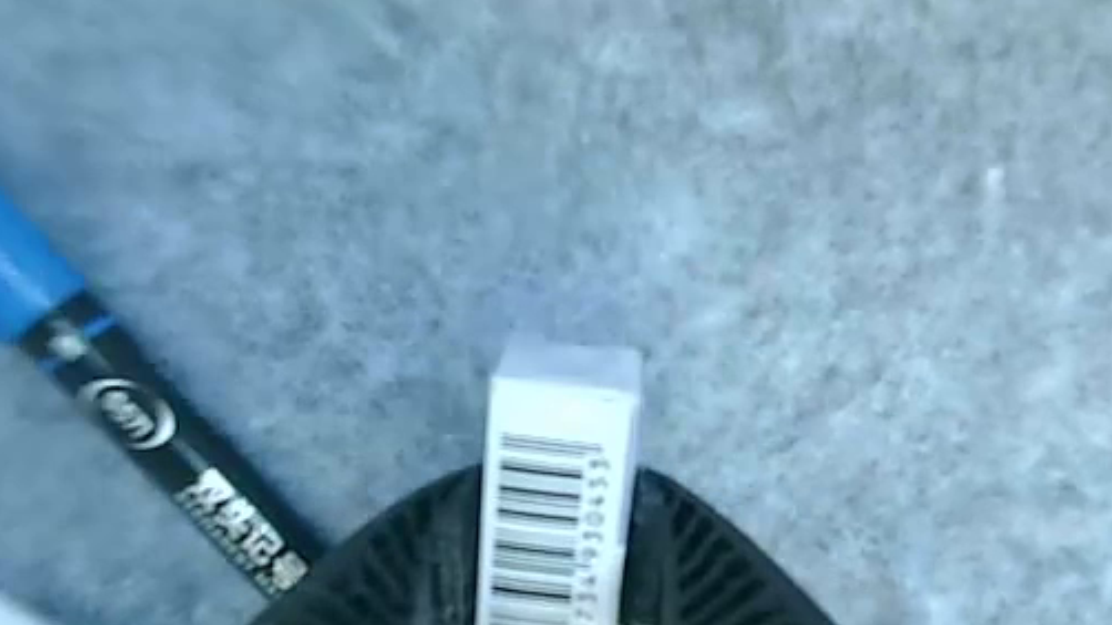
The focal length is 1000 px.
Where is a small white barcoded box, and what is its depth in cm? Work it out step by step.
Location: (552, 559)
Edge pixels: (477, 590), (618, 600)
Size in the image = √((618 - 477)² + (600 - 590)²) = 141 px
Real size ≈ 1.7 cm
Distance = focal length × real size / size in the image = 1000 × 1.7 / 141 = 12.1 cm
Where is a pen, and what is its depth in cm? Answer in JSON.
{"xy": [27, 278], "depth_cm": 12.1}
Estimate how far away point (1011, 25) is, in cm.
11.6
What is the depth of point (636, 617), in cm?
11.7
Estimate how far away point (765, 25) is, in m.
0.118
